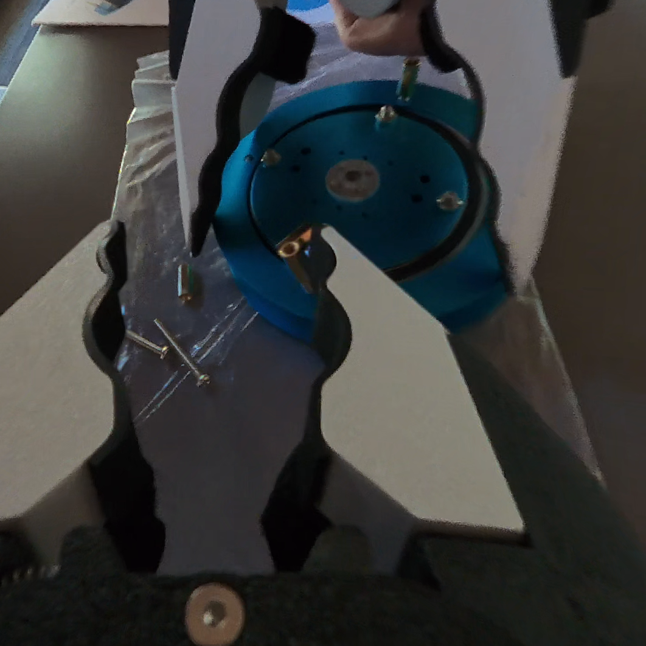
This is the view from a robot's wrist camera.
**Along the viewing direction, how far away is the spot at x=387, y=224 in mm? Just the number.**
184

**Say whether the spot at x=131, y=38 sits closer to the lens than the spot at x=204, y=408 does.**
no

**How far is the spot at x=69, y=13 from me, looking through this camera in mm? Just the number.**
307

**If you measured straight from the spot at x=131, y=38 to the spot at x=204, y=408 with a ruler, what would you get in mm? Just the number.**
259

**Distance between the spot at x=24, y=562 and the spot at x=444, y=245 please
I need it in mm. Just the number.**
154

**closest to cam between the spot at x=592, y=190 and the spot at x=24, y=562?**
spot at x=24, y=562

